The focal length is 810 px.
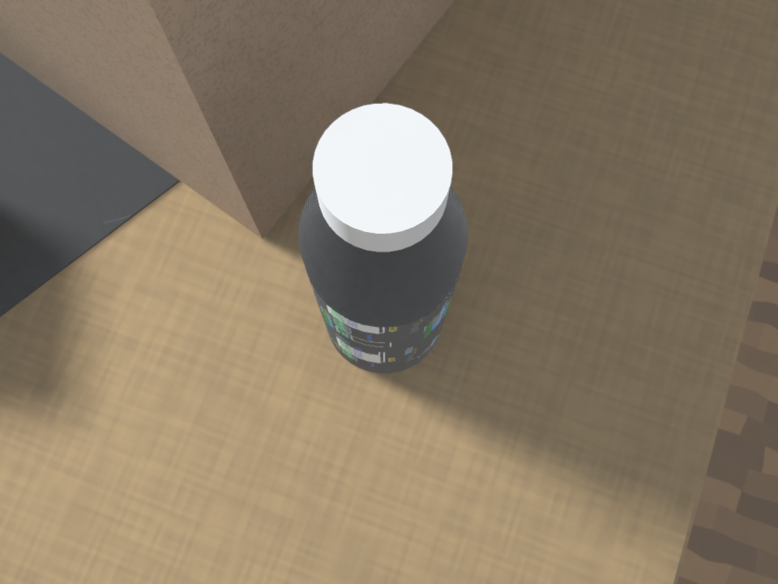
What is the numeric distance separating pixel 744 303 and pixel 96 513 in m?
0.26

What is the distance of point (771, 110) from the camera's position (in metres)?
0.34

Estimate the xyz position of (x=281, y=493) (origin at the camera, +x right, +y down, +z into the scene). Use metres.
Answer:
(-0.039, 0.074, 0.297)

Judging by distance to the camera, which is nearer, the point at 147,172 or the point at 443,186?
the point at 443,186

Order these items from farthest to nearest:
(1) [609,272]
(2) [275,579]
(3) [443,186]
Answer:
(1) [609,272]
(2) [275,579]
(3) [443,186]

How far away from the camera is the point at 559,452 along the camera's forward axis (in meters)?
0.30

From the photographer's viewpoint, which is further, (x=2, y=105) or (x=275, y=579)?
(x=2, y=105)

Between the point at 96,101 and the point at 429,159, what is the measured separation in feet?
0.57

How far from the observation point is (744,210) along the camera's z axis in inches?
12.79

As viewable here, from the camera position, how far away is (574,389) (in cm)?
30.7

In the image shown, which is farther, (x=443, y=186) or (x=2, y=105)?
(x=2, y=105)

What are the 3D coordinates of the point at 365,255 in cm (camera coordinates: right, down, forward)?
(-0.5, -0.8, 18.9)

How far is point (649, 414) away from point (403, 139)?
0.18 metres

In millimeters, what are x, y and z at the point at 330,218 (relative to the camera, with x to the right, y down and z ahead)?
(-13, -16, 176)

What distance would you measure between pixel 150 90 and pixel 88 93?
0.08m

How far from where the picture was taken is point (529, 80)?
33.9cm

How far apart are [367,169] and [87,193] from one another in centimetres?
19.1

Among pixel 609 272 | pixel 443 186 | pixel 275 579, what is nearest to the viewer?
pixel 443 186

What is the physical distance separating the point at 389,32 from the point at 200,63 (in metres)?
0.12

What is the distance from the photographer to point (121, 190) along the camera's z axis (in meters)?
0.33

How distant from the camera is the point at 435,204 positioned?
0.562 ft

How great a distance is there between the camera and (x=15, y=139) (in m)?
0.33

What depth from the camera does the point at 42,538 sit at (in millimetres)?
293
